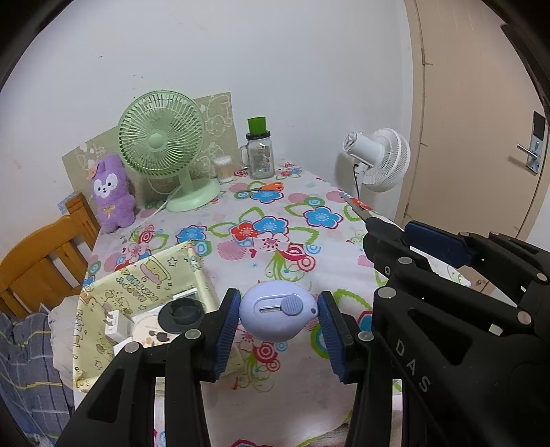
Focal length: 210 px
Q1. What is the true 3D distance from the cotton-swab pot at (222, 169) to the green desk fan at (162, 138), in centimeters?
A1. 26.2 centimeters.

Q2. What is the true 3D distance from the white charger plug at (115, 322) to the purple plush at (110, 193), in centimeters?
A2. 41.2 centimeters.

Q3. What is the true 3D distance from the flowered table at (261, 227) to the lilac egg-shaped box cutter at (277, 315), in centimeters?
A3. 33.4 centimeters.

Q4. What is the true 3D distance from the white fan at (378, 162) to the yellow patterned box at (138, 279), in centimeters?
A4. 86.0 centimeters.

